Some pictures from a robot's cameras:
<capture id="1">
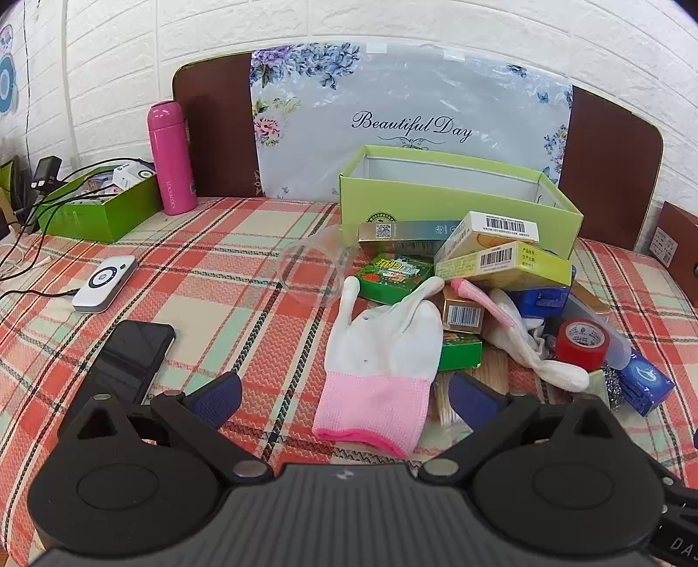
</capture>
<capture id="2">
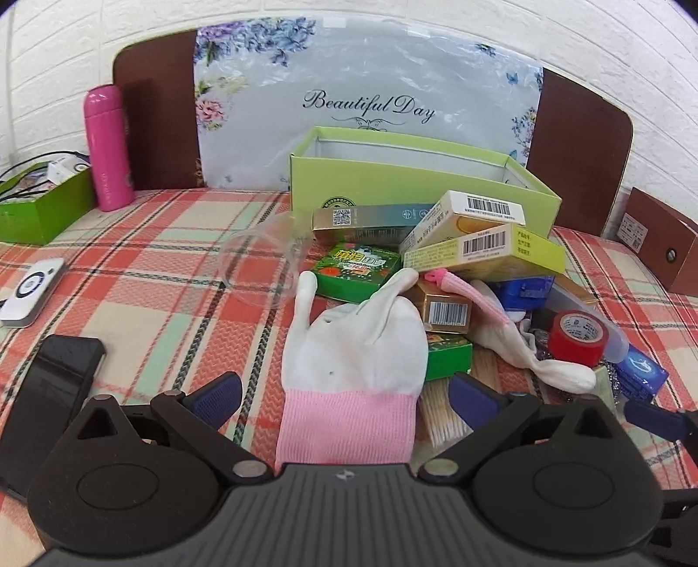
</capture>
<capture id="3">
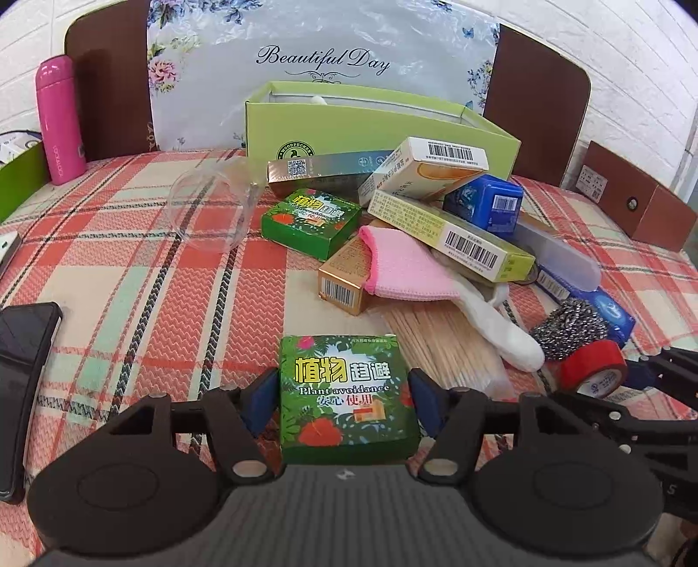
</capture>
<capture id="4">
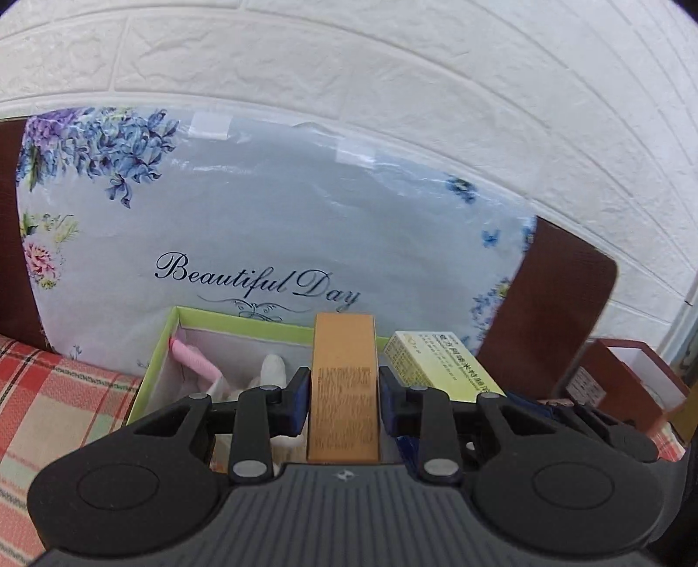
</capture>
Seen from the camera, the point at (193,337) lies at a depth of 10.2 in.
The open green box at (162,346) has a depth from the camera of 8.4 in.
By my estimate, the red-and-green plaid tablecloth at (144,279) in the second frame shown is 10.2 in from the camera.
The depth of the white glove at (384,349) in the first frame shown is 8.8 in.
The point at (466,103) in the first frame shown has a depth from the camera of 14.3 in.
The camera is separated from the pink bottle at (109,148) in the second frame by 13.3 in.
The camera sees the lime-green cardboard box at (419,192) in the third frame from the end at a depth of 11.0 in.
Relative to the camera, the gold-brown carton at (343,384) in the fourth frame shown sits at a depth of 5.3 in.
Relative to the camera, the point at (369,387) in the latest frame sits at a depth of 5.3 in.
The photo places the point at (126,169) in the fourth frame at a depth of 7.2 in.
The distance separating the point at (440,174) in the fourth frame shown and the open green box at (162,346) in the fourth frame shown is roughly 9.8 in.
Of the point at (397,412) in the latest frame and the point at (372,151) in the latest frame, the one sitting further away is the point at (372,151) in the latest frame.
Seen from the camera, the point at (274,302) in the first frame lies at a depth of 12.0 in.
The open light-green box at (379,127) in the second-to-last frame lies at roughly 10.3 in from the camera.
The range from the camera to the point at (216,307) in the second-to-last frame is 7.5 in.
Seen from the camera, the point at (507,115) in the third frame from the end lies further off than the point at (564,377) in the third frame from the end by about 7.9 in.
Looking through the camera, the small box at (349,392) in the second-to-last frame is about 5.1 in away.
